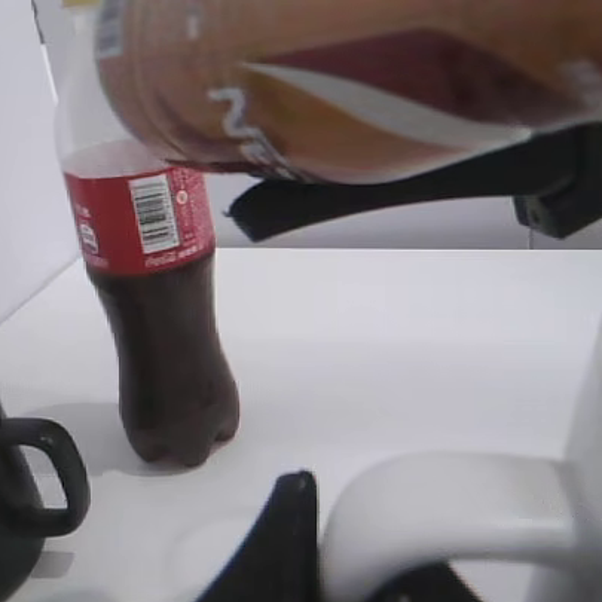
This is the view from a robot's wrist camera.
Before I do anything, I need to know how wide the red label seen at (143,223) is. 5.9 centimeters.
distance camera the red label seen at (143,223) 31.1 centimeters.
